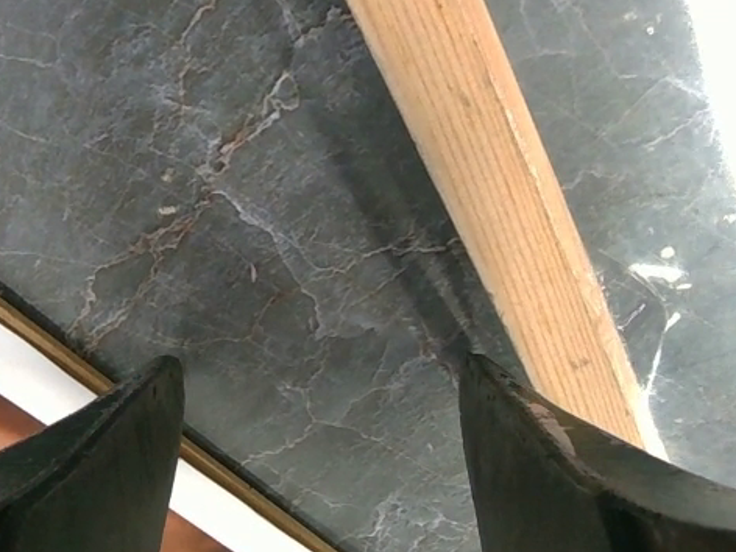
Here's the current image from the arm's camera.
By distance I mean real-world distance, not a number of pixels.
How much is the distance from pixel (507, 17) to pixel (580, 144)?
My estimate is 2.8 cm.
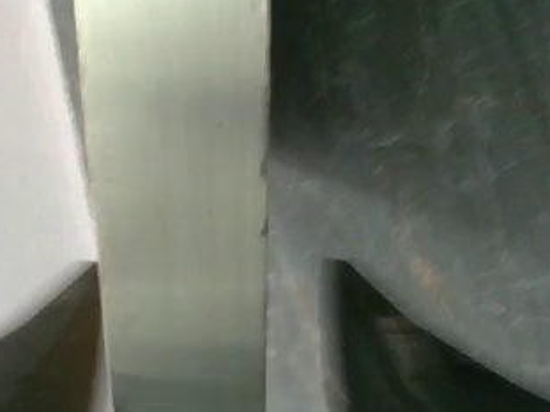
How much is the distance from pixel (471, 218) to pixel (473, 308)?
My estimate is 4.0 cm.
